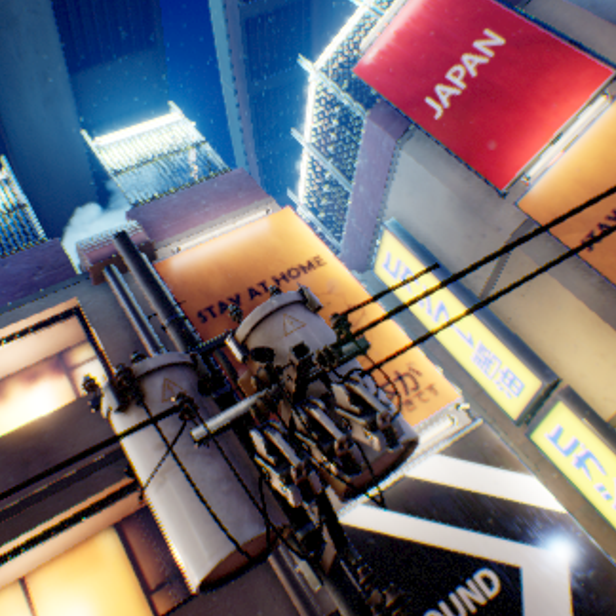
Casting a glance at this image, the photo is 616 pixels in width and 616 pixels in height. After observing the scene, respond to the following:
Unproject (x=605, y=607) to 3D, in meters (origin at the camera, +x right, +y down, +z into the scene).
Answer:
(3.23, 3.24, 7.32)

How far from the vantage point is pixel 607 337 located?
10.00 metres

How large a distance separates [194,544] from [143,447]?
806mm

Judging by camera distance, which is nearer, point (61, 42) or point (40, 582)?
point (40, 582)

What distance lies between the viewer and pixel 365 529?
7526 millimetres

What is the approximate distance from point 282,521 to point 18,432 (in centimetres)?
507

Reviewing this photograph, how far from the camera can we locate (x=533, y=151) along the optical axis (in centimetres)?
1051

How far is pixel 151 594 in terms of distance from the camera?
315 inches

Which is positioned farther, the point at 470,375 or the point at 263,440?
the point at 470,375

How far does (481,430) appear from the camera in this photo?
8.42 meters

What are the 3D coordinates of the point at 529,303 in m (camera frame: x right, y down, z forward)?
(3.85, -0.14, 11.07)

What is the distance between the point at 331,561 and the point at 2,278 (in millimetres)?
7238

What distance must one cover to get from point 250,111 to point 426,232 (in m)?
16.6

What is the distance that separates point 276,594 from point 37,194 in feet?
66.0

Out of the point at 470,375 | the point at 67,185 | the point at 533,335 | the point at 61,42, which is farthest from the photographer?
the point at 67,185

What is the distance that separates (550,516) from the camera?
7.85 meters

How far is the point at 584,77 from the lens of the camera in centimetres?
1020

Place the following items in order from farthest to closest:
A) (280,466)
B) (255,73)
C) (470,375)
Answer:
(255,73), (470,375), (280,466)

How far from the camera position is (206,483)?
14.3 ft

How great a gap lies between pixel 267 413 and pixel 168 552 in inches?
213

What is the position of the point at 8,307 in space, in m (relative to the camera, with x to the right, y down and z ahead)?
(-4.61, -0.04, 9.05)

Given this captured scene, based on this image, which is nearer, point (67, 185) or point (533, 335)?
point (533, 335)

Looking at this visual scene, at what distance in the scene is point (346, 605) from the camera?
4.90 metres
